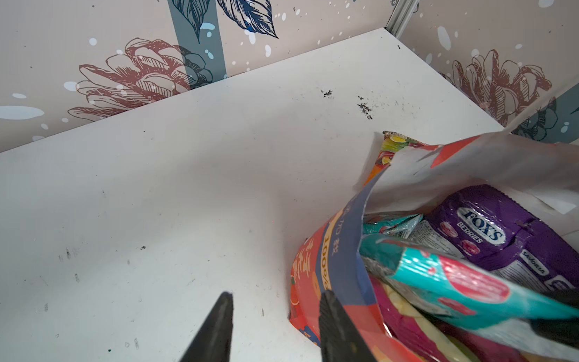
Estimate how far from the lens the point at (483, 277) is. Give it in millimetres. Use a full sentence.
In this image, the depth of the point at (483, 277) is roughly 108 millimetres.
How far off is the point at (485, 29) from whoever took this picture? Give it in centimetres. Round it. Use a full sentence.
The distance between the lens and the point at (485, 29) is 58 centimetres.
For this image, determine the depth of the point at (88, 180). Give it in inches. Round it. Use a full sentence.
From the lens, the point at (88, 180) is about 14 inches away.
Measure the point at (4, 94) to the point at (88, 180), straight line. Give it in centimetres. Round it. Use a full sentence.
In the real scene, the point at (4, 94) and the point at (88, 180) are separated by 16 centimetres, point to point.
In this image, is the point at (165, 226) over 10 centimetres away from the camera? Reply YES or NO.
YES
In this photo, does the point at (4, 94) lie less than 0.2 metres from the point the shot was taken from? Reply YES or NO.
NO
